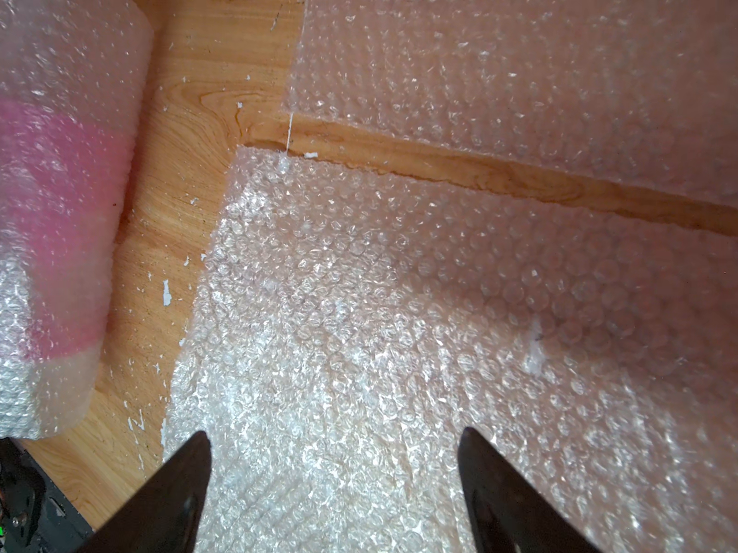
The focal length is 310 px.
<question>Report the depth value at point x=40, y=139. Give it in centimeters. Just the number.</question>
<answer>18.7</answer>
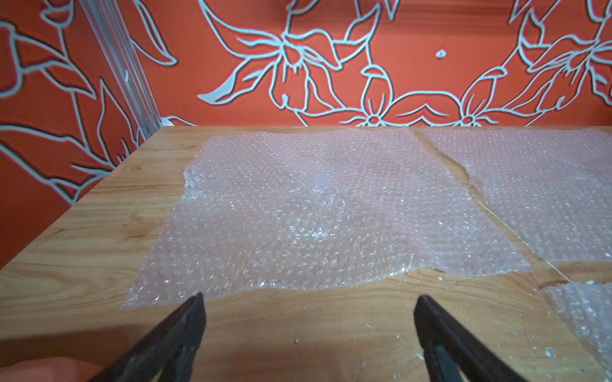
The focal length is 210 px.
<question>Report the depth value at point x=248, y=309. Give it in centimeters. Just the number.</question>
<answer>18.4</answer>
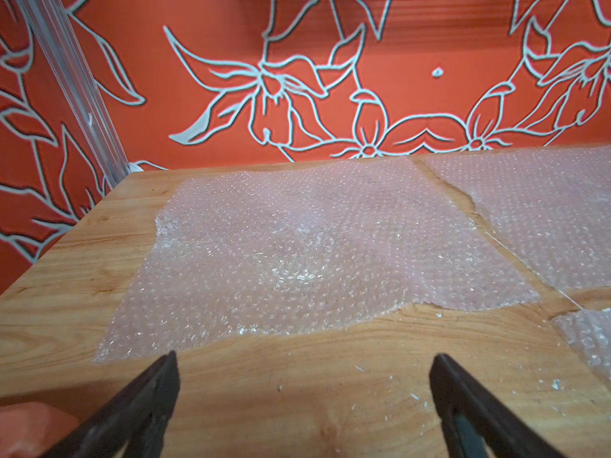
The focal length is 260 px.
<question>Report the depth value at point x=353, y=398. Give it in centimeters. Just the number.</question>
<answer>18.1</answer>
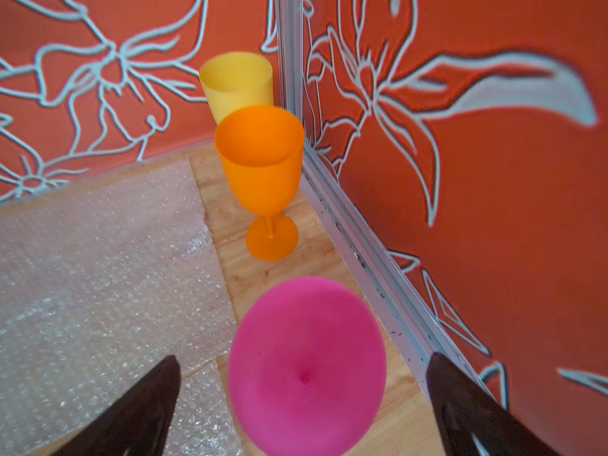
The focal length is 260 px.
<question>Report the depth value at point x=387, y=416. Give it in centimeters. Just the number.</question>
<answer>25.8</answer>
